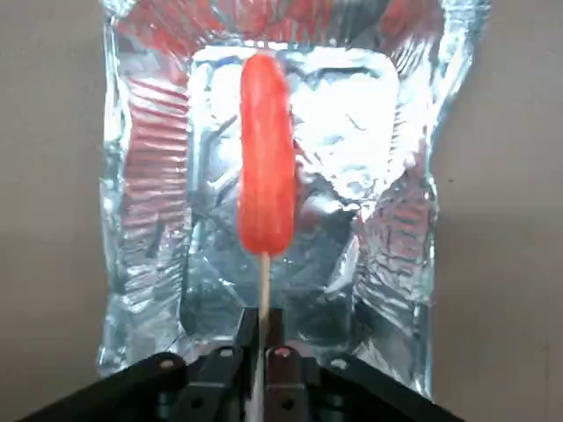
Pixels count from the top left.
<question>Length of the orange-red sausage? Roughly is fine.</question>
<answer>9cm</answer>
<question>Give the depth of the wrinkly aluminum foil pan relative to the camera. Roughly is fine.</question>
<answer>16cm</answer>
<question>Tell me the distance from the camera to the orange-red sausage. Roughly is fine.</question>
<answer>16cm</answer>
